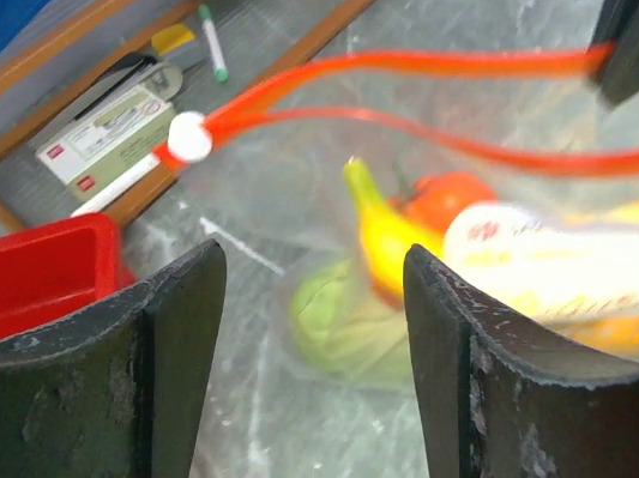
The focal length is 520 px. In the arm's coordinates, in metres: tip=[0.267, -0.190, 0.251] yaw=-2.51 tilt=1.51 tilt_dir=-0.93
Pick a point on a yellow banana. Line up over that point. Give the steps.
Yellow banana: pixel (389, 233)
Going straight down, the gripper lands at: (376, 429)
Error right in the image ≈ 0.020 m
Error up in the image ≈ 0.041 m
Image right, in the arm's axes = (cos(yaw), sin(yaw)) = (cos(-2.51), sin(-2.51)) = (-0.807, -0.590)
Image up, in the arm's axes = (-sin(yaw), cos(yaw)) = (0.590, -0.807)
Move = error right · image right + error up · image up = 0.020 · (-0.807, -0.590) + 0.041 · (0.590, -0.807) = (0.008, -0.045) m
Target = tip + move = (0.267, -0.190) + (0.008, -0.045) = (0.275, -0.235) m
Distance to move = √(0.008² + (-0.045)²) = 0.046 m
Lined up before moving (within 0.02 m)? 0.046 ≥ 0.02, so no
